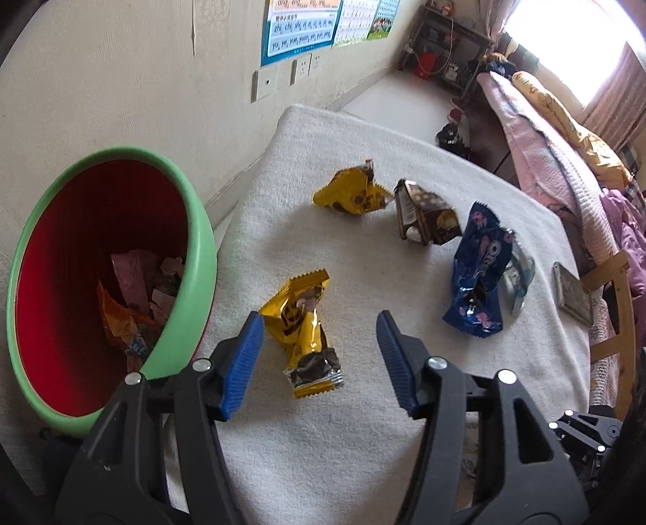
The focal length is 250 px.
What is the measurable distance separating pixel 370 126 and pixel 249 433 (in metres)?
0.34

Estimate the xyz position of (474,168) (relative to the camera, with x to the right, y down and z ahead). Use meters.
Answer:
(0.229, -0.127, 0.303)

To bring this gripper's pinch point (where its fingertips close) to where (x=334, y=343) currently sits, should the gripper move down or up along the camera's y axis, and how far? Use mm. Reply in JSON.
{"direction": "down", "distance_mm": 25}

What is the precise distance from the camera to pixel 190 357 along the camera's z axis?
0.405 ft

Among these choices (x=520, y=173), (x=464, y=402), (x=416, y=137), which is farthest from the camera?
(x=416, y=137)

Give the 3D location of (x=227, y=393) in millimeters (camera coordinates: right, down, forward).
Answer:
(-29, 44, 66)

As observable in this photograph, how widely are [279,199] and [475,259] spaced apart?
18.2 cm

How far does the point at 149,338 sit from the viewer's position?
235mm

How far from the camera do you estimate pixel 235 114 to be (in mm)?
501

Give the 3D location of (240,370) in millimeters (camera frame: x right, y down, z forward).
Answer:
(-29, 43, 81)

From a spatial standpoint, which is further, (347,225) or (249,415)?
(347,225)

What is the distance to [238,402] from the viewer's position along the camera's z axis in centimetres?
7.2

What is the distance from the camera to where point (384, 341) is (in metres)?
0.10

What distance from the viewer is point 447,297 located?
7.59 inches

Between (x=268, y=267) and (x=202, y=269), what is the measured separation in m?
0.05

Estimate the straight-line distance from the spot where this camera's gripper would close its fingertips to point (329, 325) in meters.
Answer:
0.04

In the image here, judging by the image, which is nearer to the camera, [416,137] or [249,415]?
[249,415]

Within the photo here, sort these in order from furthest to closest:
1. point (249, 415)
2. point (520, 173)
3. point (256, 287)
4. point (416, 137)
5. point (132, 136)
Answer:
1. point (416, 137)
2. point (520, 173)
3. point (132, 136)
4. point (256, 287)
5. point (249, 415)

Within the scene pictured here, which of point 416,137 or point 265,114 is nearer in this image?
point 265,114

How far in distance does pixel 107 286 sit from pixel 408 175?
1.341ft

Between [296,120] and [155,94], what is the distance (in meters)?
0.26

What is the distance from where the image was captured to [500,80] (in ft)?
3.40

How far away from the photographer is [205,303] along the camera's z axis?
141 mm

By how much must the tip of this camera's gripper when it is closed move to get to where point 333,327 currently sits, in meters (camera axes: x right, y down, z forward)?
(0.009, 0.015, 0.035)

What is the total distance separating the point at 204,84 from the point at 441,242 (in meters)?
0.48

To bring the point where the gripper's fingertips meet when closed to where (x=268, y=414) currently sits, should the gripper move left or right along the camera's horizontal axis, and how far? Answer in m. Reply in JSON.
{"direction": "left", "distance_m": 0.032}

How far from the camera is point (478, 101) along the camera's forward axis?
1273 mm
